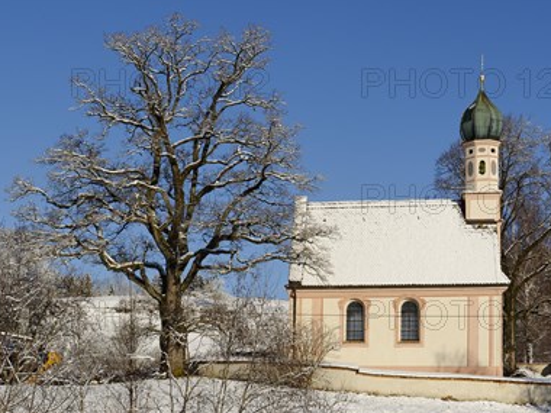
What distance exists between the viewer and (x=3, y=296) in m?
14.4

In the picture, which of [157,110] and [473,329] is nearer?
[157,110]

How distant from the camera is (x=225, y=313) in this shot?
15.9 meters

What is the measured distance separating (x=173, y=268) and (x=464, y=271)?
11.5m

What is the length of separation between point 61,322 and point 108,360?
7943mm

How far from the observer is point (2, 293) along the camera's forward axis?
1485 centimetres

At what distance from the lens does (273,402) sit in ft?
33.3

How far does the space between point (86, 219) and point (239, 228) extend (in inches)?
181

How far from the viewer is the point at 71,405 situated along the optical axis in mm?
10842

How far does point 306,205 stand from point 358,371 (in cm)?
1044

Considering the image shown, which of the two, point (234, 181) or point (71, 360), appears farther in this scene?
point (234, 181)

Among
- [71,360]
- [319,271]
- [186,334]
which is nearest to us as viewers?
[71,360]

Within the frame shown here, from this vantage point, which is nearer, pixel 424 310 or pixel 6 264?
pixel 6 264

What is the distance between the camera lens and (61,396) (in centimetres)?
1406

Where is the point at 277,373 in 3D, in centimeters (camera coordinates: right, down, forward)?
(3, 234, 1323)

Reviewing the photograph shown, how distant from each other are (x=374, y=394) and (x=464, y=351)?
23.3ft

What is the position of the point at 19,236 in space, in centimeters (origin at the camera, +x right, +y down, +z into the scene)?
(-706, 83, 2570)

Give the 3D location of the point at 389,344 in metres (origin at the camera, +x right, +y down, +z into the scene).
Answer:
(4.10, 4.98, 34.35)

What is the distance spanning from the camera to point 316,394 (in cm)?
2341

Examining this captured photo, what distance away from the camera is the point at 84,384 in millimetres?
11244

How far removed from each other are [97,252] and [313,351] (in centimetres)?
696

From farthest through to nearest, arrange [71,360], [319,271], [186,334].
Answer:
[319,271] → [186,334] → [71,360]

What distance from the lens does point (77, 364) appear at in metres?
14.0
